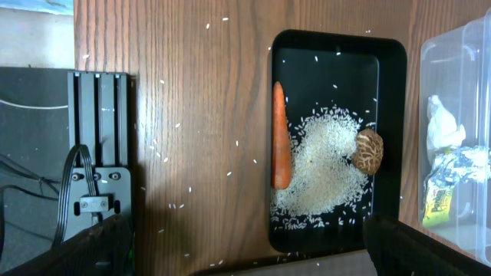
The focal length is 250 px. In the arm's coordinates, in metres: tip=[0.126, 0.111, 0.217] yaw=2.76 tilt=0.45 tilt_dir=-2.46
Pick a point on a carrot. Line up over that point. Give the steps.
Carrot: at (281, 154)
Where the gripper would land: (205, 152)
Gap right in the image ~ 0.091 m
Gap up in the image ~ -0.001 m
Image right, in the arm's axes = (cos(yaw), sin(yaw)) = (cos(2.76), sin(2.76)) = (-0.928, 0.372)
Image up, in the arm's axes = (-sin(yaw), cos(yaw)) = (-0.372, -0.928)
Move = gap right * image right + gap up * image up = 0.091 * (-0.928, 0.372) + (-0.001) * (-0.372, -0.928) = (-0.084, 0.035) m
Goal = tip + move = (0.126, 0.111) + (-0.084, 0.035) = (0.042, 0.146) m
Distance to move = sqrt((-0.084)**2 + 0.035**2) = 0.091 m
Lined up before the move (within 0.02 m)? 0.091 >= 0.02, so no
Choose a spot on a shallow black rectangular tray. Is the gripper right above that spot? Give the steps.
Shallow black rectangular tray: at (365, 70)
Where the gripper would land: (205, 152)
Gap right in the image ~ 0.223 m
Gap up in the image ~ 0.114 m
Image right, in the arm's axes = (cos(yaw), sin(yaw)) = (cos(2.76), sin(2.76)) = (-0.928, 0.372)
Image up, in the arm's axes = (-sin(yaw), cos(yaw)) = (-0.372, -0.928)
Move = gap right * image right + gap up * image up = 0.223 * (-0.928, 0.372) + 0.114 * (-0.372, -0.928) = (-0.249, -0.023) m
Goal = tip + move = (0.126, 0.111) + (-0.249, -0.023) = (-0.123, 0.088) m
Distance to move = sqrt((-0.249)**2 + (-0.023)**2) = 0.250 m
Lined up (within 0.02 m)? 0.250 >= 0.02, so no
